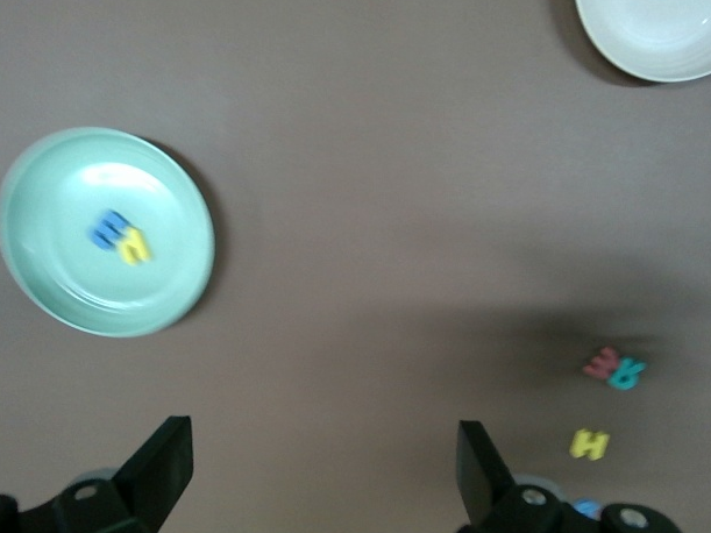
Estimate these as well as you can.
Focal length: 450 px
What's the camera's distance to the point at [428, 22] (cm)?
About 42.2 centimeters from the camera.
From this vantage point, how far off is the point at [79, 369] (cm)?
It's 47.9 centimeters away.
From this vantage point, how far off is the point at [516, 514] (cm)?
Looks like 9.8 centimeters.
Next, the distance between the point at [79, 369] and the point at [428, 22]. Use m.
About 0.502 meters, straight-line.
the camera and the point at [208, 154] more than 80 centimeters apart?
No
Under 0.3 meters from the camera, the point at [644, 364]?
No
